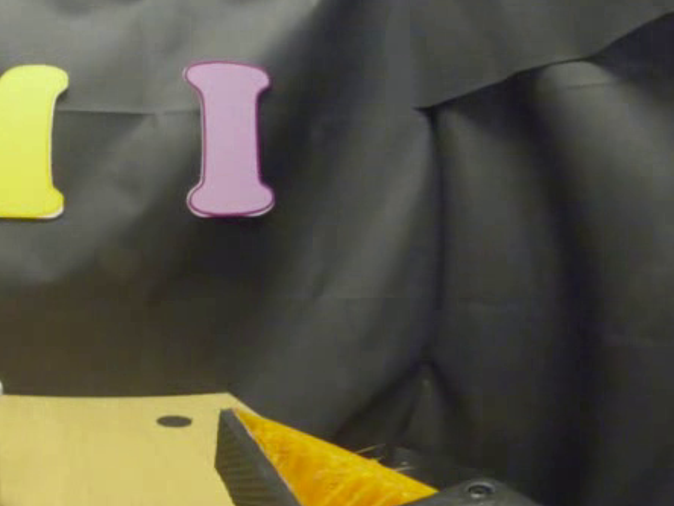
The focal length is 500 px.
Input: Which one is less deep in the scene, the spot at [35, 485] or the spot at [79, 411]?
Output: Between the spot at [35, 485] and the spot at [79, 411], the one more in the foreground is the spot at [35, 485].
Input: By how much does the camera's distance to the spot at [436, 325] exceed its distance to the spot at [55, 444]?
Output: Behind the spot at [55, 444], at a greater camera distance, sits the spot at [436, 325], by 39.9 centimeters.
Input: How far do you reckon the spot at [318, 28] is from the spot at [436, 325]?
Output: The direct distance between the spot at [318, 28] and the spot at [436, 325] works out to 67.1 centimeters.
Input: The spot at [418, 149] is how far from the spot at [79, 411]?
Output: A string stretched from the spot at [79, 411] to the spot at [418, 149] would measure 78.0 centimeters.
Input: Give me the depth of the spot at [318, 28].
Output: The image puts the spot at [318, 28] at a depth of 88.4 centimeters.
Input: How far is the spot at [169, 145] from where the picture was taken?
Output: In camera coordinates, the spot at [169, 145] has a depth of 75.6 centimeters.
